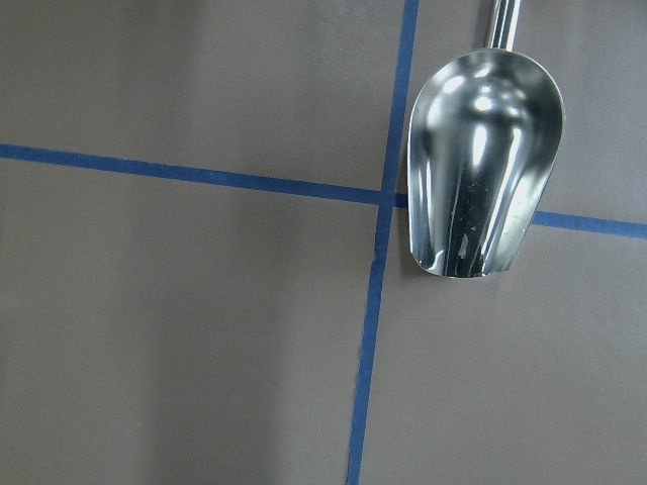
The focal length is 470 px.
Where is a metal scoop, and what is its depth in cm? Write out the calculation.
Position in the image: (486, 125)
Opposite edges: (411, 118), (553, 159)
Apparent span = √((553 - 411)² + (159 - 118)²) = 148 px
Actual span ≈ 9.6 cm
Depth = focal length · actual span / apparent span = 470 · 9.6 / 148 = 30.5 cm
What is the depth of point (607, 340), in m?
0.331
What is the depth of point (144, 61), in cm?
33.6
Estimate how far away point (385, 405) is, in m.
0.328
